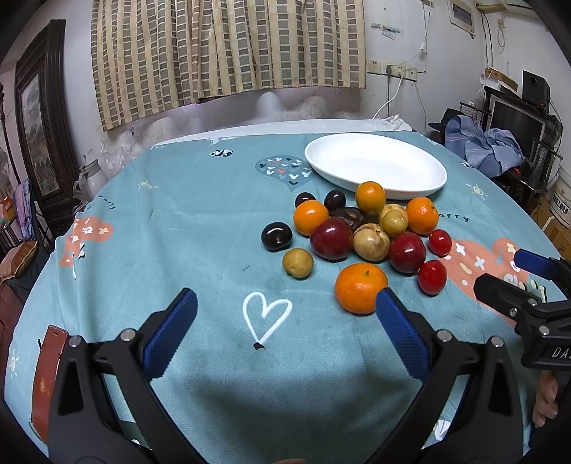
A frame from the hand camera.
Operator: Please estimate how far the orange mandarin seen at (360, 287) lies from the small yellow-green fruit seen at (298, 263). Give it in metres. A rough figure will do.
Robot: Around 0.06 m
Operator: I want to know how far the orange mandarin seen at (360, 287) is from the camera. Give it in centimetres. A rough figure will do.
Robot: Around 15 cm
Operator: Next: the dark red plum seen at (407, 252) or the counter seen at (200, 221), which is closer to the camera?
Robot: The dark red plum
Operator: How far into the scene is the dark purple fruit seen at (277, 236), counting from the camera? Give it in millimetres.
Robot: Around 221 mm
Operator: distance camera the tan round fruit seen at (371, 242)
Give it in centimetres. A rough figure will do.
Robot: Around 19 cm
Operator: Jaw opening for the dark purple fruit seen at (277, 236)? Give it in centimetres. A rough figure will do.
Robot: Around 3 cm
